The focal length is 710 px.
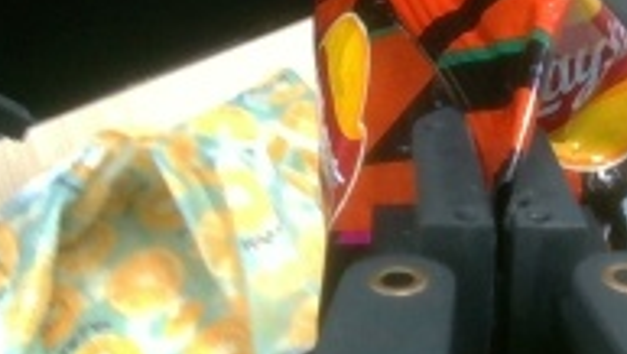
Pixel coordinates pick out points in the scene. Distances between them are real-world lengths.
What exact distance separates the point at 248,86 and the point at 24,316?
0.268m

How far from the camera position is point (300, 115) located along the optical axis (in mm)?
553

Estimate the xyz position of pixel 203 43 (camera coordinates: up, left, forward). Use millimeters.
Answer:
(264, 213, 1409)

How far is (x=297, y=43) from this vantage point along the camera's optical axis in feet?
2.138

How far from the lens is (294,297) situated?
388 mm

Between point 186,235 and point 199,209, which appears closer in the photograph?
point 199,209

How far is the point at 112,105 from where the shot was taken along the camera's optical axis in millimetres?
627

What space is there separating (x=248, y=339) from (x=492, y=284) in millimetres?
377

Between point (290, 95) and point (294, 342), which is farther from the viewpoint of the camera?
point (290, 95)

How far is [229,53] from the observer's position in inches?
25.82

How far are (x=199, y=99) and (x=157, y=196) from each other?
11.3cm

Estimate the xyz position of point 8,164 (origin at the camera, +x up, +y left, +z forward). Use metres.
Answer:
(0.012, 0.238, 0.591)

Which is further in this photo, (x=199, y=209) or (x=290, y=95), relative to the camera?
(x=290, y=95)

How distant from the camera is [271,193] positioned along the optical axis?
43.0 centimetres

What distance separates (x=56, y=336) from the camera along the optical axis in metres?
0.466

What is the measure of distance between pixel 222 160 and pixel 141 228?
11.6 centimetres

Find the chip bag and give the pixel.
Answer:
(472, 50)

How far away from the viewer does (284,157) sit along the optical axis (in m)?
0.537
